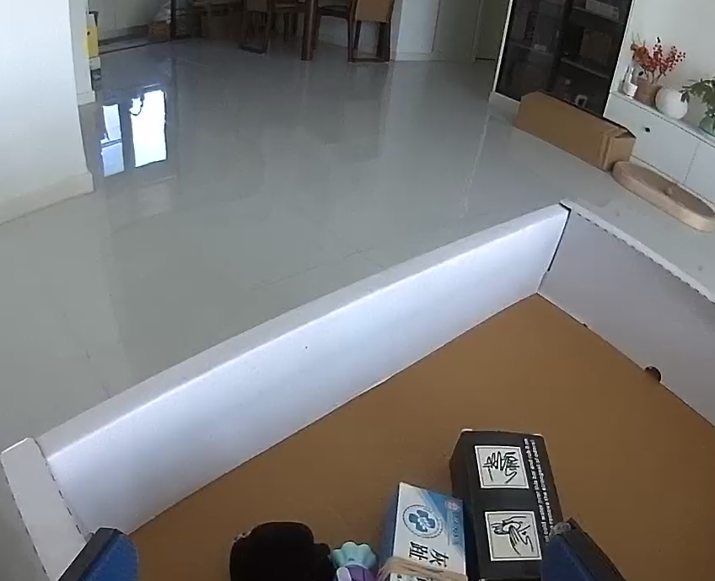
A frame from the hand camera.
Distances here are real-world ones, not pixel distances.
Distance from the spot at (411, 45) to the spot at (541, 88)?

The 3D distance between the spot at (541, 88) and the spot at (411, 45) comes to 1328 mm.

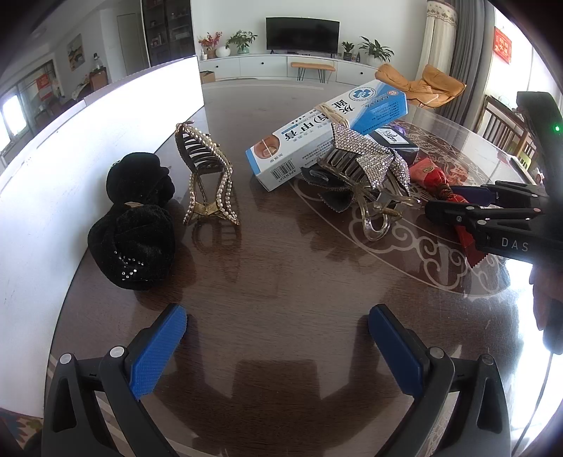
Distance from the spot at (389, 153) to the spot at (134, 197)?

The 3D distance between the spot at (134, 197) and the spot at (389, 153) comes to 203 mm.

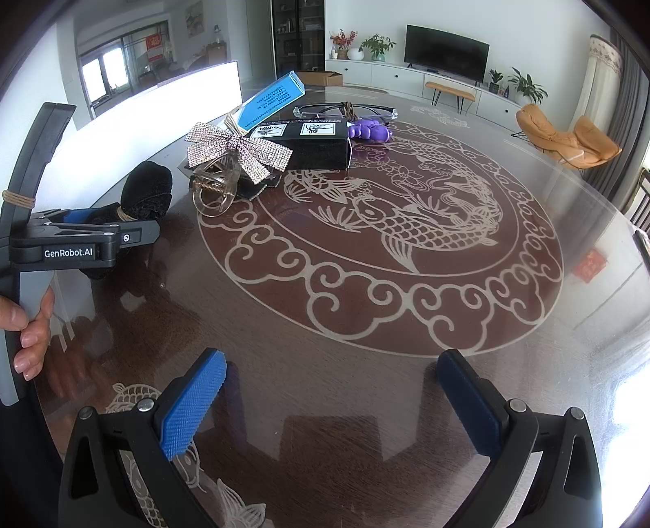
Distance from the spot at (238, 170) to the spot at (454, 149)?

The 3D distance between the spot at (454, 149) and the spot at (238, 170) comes to 323 mm.

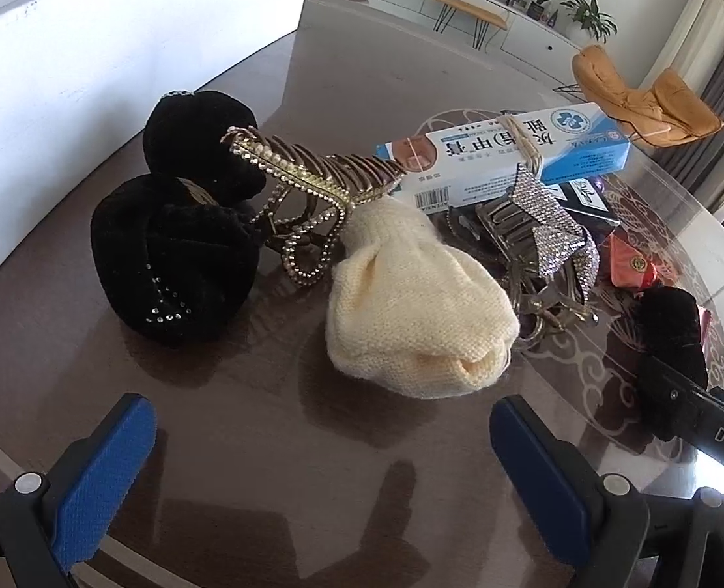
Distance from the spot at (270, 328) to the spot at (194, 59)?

The 3D distance between the spot at (194, 59) and the spot at (270, 328) comes to 211 mm.

